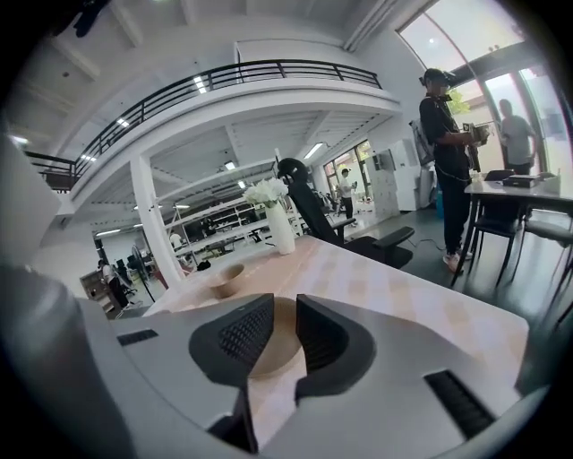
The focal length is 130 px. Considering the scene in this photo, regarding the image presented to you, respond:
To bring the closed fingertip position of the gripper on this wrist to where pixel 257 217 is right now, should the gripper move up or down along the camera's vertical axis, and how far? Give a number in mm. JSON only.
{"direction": "up", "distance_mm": 271}

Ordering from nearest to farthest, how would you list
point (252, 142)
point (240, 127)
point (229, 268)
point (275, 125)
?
point (229, 268) < point (240, 127) < point (275, 125) < point (252, 142)

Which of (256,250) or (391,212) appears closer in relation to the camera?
(256,250)

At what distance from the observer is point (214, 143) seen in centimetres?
238.1

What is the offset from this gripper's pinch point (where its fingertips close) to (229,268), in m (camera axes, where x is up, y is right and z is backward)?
(-0.070, -0.161, -0.282)

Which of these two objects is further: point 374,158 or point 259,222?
point 374,158

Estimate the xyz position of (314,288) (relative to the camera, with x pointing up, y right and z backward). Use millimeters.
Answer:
(-119, 60, -253)

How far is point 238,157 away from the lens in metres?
3.120

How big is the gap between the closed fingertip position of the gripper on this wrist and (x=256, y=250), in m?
2.000

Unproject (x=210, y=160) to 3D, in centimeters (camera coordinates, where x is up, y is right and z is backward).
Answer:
(172.3, -188.7, -299.8)

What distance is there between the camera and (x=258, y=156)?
3656 millimetres

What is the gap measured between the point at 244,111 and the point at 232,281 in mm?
2170

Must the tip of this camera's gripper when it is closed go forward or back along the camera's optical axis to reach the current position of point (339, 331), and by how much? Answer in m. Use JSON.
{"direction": "back", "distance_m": 0.052}

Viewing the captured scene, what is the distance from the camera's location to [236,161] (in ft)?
11.351

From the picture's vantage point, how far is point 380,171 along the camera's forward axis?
293.9 centimetres

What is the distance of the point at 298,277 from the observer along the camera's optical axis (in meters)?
0.314

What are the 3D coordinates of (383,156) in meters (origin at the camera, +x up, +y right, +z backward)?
(1.784, 2.454, -2.683)

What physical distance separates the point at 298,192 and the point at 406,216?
330.7 centimetres

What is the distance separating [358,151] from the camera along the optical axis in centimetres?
377.7

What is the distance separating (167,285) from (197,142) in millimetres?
2586

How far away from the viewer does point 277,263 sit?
1.427 feet

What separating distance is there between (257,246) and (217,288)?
2.021 m

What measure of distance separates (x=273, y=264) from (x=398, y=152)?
366.8cm

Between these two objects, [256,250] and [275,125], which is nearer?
[256,250]

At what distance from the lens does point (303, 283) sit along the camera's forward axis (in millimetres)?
284

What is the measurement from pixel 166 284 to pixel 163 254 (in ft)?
2.138

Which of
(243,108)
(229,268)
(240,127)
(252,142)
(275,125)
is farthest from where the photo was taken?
(252,142)
